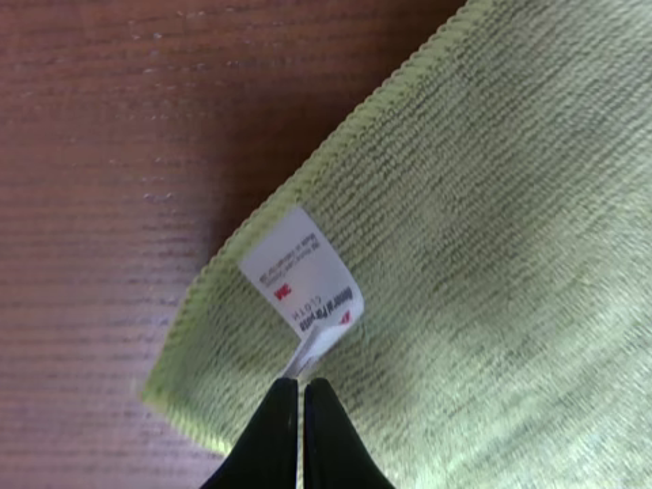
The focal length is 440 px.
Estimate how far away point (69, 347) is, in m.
0.112
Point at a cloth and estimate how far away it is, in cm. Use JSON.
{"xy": [510, 192], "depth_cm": 9.7}
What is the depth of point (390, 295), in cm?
10.2
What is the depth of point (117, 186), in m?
0.104
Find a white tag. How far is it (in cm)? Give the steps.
Position in the image: (292, 266)
Endpoints: (261, 244), (331, 345)
Size in pixels = sqrt((331 - 261)^2 + (345 - 244)^2) = 123 px
Actual size ≈ 2.9 cm
Depth = focal length * actual size / size in pixels = 440 * 2.9 / 123 = 10.4 cm
